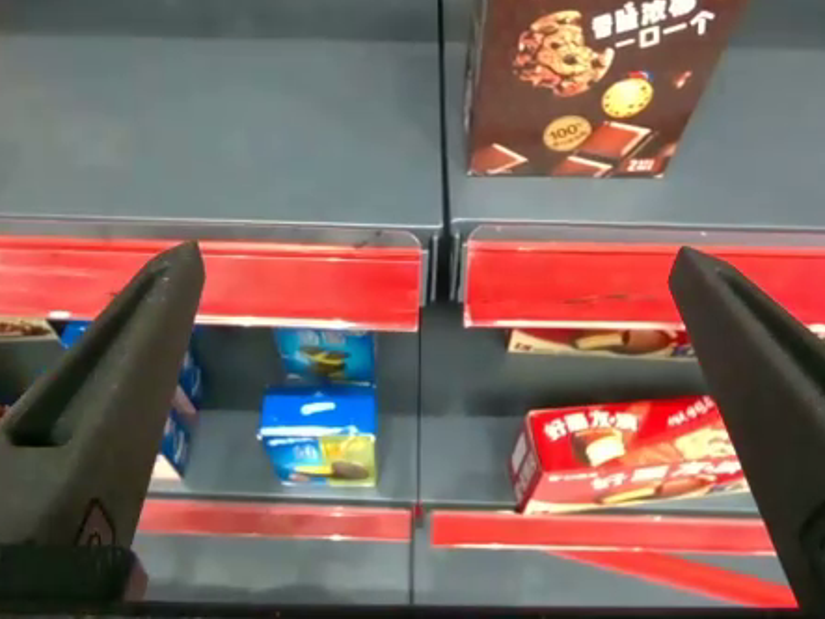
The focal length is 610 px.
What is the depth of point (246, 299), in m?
0.265
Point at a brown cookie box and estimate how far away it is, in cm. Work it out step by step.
Pixel: (615, 60)
Endpoints: (472, 62), (716, 62)
Apparent size = 716 − 472 = 244 px
True size ≈ 8.8 cm
Depth = focal length × true size / apparent size = 610 × 8.8 / 244 = 22.0 cm
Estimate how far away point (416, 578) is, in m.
0.848
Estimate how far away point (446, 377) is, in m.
0.644
